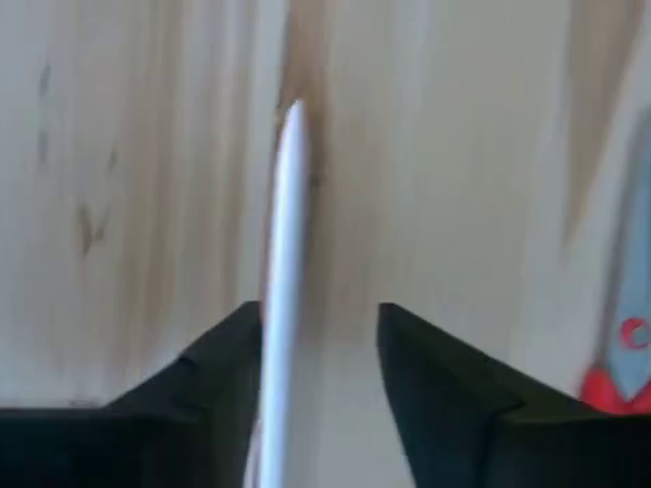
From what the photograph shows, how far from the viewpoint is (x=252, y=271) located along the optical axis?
127 mm

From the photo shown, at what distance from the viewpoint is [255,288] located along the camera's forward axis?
0.128 meters

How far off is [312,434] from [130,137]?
0.102 metres

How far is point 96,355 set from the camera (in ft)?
0.390

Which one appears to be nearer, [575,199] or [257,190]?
[257,190]

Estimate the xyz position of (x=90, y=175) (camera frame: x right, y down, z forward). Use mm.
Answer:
(-64, -19, 113)

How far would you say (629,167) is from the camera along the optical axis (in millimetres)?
156

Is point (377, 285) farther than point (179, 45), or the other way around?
point (377, 285)

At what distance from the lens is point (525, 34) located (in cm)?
14.0

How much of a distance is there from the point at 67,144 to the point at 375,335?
0.104 metres

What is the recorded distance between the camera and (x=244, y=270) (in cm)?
12.7

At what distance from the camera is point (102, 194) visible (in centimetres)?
11.5

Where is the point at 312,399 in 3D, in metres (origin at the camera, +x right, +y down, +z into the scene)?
(-0.004, 0.047, 0.133)

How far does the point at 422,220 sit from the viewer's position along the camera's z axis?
0.457 ft

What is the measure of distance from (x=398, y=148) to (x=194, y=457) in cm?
10.7

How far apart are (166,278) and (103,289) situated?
0.017 m
